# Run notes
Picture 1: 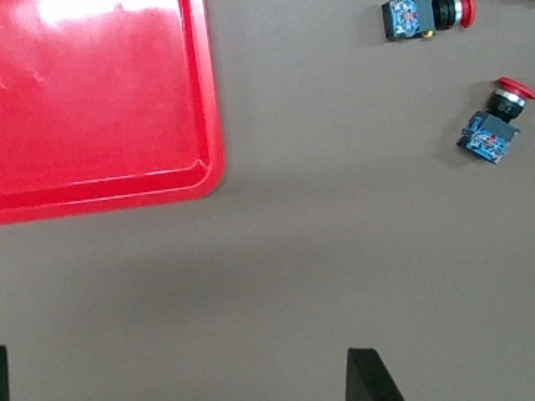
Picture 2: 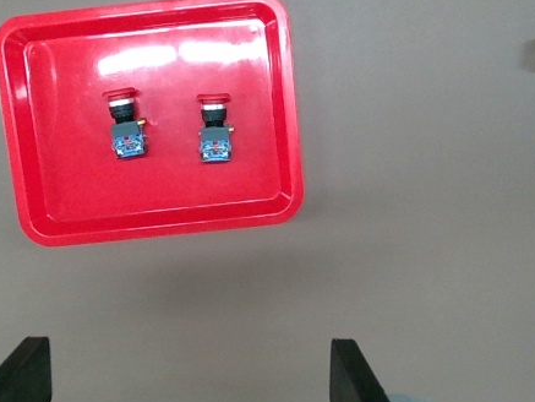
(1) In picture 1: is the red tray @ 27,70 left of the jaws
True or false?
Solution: true
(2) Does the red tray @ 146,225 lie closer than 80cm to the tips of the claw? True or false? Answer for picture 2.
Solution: true
